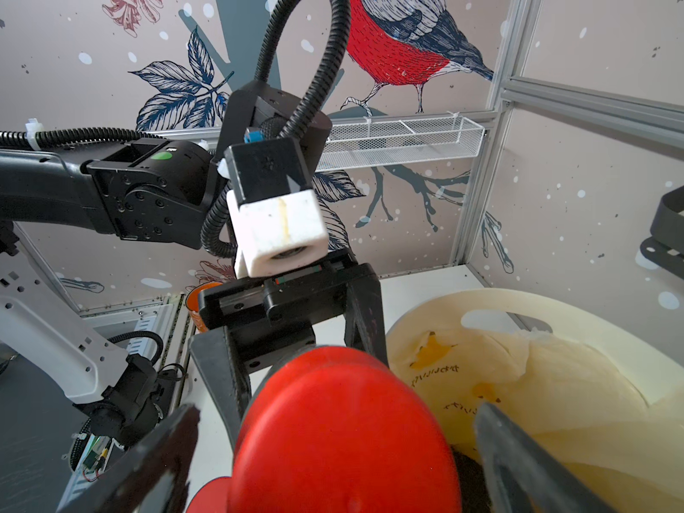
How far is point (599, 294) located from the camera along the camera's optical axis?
0.517 meters

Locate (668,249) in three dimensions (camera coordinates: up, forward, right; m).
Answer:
(0.007, 0.303, 0.333)

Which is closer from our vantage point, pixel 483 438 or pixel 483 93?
pixel 483 438

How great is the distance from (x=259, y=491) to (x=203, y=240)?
175 millimetres

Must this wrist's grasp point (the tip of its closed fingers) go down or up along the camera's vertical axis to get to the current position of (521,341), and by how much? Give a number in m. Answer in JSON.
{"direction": "down", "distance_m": 0.037}

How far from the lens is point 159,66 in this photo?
1.553ft

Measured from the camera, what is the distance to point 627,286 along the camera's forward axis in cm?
47.4

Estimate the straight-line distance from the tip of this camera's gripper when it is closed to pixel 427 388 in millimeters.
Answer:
322

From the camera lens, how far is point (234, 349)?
0.543ft

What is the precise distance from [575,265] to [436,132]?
353 millimetres

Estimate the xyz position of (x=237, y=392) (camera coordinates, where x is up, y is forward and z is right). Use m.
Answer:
(-0.064, 0.146, -0.053)

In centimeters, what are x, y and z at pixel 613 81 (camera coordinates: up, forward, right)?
(24.7, 44.3, 40.9)

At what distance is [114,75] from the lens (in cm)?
46.6

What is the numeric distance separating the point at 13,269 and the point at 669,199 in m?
0.666

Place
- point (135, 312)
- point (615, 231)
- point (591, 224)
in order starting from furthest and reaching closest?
point (135, 312) > point (591, 224) > point (615, 231)

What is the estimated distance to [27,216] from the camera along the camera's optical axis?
22.0 cm

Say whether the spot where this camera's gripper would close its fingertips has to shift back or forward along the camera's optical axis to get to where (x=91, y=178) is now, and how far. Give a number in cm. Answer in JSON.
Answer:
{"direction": "forward", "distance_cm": 9.9}

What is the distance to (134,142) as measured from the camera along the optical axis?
0.234 meters

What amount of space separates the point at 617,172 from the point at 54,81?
35.90 inches

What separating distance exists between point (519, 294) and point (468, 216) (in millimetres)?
525

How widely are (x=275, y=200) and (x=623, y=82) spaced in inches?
23.10

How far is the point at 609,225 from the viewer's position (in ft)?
1.597

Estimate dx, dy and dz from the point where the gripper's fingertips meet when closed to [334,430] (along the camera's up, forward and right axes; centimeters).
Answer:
(0.9, -2.4, 0.0)

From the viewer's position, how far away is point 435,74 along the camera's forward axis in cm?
58.6

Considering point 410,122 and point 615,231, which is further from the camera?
point 410,122

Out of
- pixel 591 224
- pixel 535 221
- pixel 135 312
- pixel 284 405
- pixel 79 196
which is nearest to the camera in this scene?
pixel 284 405

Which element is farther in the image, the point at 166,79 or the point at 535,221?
the point at 535,221
